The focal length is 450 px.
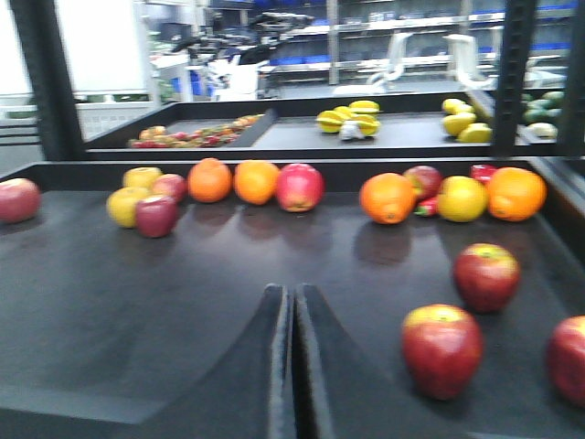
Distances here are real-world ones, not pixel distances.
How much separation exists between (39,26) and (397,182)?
0.886m

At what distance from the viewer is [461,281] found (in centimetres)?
55.1

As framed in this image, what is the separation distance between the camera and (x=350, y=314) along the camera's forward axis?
0.576 metres

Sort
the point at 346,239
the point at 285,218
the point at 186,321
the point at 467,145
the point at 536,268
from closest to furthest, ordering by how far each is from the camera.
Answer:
the point at 186,321
the point at 536,268
the point at 346,239
the point at 285,218
the point at 467,145

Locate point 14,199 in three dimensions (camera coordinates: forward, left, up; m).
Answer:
(0.914, 0.553, 0.014)

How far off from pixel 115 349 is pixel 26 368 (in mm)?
97

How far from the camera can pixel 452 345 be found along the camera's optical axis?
41.1 centimetres

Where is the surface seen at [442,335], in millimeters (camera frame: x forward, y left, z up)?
(416, -140, -118)

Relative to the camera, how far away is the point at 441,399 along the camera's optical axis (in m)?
0.431

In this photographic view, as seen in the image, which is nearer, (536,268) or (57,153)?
(536,268)

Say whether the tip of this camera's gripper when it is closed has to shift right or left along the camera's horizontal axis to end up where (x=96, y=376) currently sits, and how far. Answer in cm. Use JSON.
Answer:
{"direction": "left", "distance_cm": 21.4}

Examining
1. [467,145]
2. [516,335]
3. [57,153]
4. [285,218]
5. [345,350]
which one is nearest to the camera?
[345,350]

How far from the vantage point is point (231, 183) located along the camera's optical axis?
1.034 meters

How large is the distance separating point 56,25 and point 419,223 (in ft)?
3.107

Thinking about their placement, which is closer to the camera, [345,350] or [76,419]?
[345,350]

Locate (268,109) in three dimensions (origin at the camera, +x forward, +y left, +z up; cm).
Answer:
(177.7, 8.7, 38.4)

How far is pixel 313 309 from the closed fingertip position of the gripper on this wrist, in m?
0.020

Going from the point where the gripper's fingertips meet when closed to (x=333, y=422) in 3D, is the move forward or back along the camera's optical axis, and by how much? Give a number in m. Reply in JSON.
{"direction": "back", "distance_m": 0.059}

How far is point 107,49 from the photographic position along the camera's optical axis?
1718 mm

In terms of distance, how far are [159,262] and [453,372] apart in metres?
0.499

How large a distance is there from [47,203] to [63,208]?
0.220ft

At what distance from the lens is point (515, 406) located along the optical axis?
1.398 feet

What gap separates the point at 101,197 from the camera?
3.516 feet

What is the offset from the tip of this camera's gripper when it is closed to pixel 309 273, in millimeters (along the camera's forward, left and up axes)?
(560, -29, -70)

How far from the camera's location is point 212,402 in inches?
2.59

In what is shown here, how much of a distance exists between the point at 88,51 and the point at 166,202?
1.214 m

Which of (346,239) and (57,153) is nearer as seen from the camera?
(346,239)
